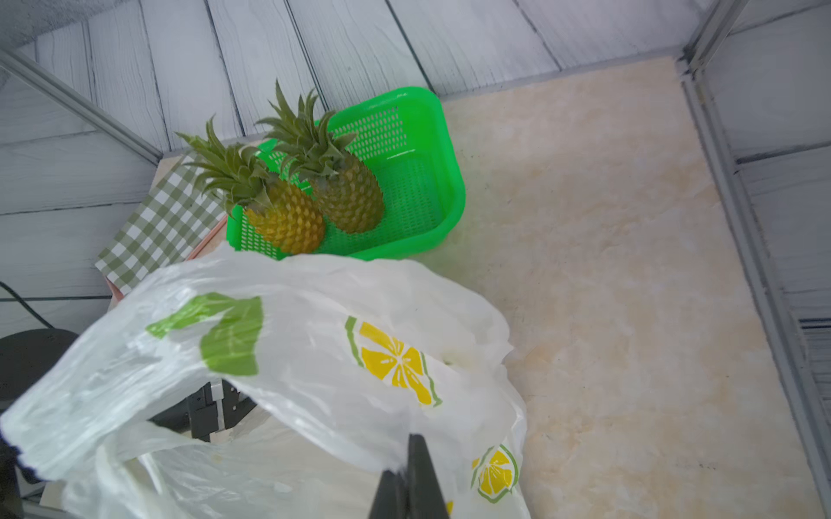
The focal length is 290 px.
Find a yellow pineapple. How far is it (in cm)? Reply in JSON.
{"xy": [318, 159], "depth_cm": 36.1}
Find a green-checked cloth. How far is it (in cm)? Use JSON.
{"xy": [177, 215], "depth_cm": 63.0}
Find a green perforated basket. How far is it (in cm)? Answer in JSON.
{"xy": [402, 145], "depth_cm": 51.4}
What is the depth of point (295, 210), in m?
0.435
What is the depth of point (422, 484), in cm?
7.1
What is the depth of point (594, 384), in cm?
35.7
